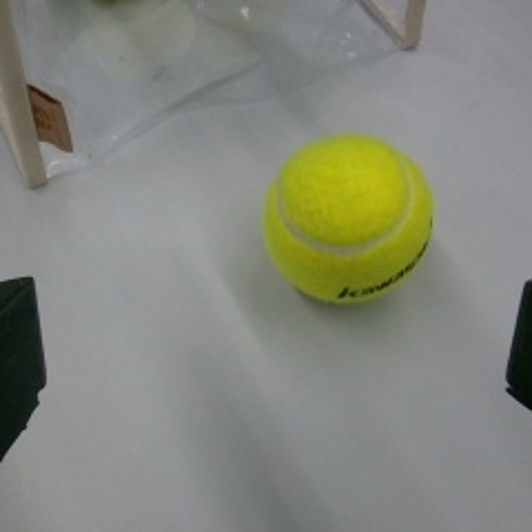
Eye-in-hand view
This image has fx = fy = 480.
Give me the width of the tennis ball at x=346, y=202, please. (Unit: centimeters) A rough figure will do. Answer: ~6 centimeters
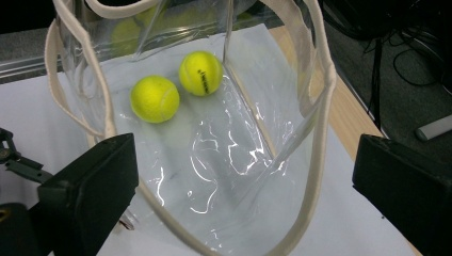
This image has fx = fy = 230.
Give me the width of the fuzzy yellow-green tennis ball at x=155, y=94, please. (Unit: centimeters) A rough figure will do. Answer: ~7 centimeters
